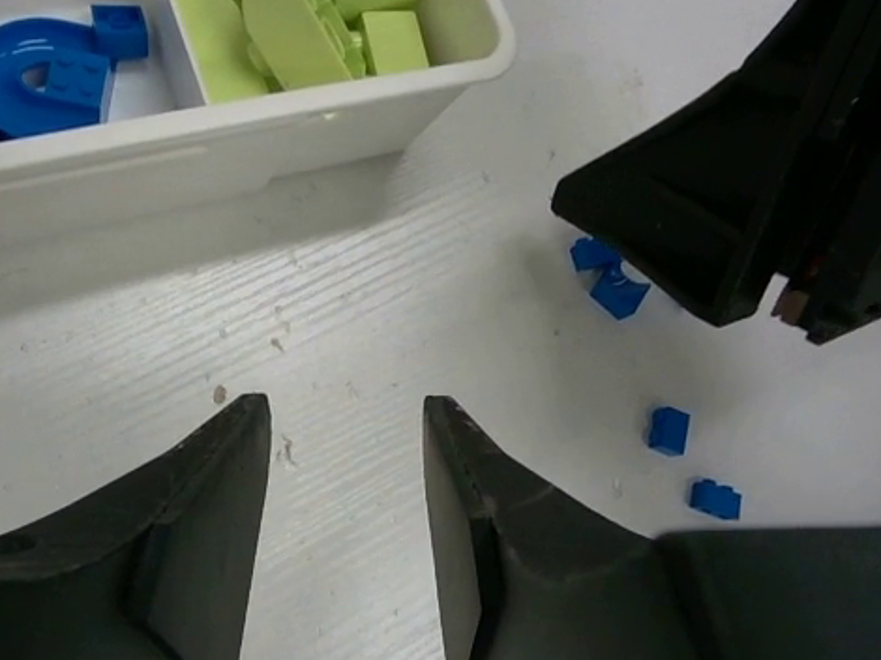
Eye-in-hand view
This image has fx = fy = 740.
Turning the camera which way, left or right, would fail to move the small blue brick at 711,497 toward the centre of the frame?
left

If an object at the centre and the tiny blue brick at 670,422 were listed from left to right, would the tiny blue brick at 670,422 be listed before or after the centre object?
after

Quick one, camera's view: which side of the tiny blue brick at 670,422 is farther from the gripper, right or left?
right

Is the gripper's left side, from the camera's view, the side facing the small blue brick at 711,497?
no

